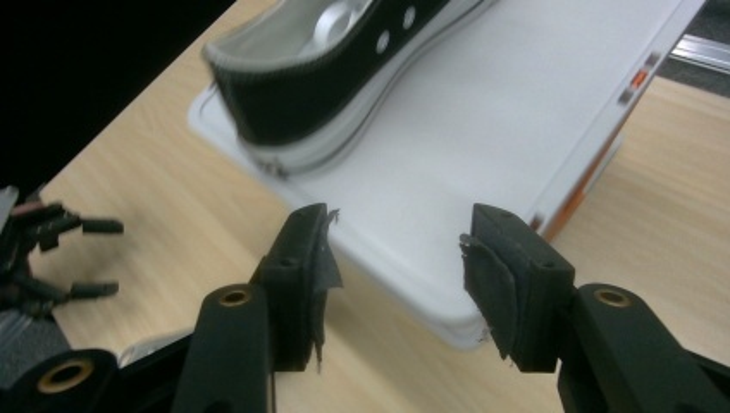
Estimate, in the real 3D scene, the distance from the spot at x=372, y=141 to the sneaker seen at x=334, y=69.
1.9 inches.
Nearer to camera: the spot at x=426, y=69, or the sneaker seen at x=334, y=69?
The sneaker seen at x=334, y=69.
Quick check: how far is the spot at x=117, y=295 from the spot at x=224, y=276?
5.4 inches.
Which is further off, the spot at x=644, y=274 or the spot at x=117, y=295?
The spot at x=117, y=295.
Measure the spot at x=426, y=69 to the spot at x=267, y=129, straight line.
4.1 inches.
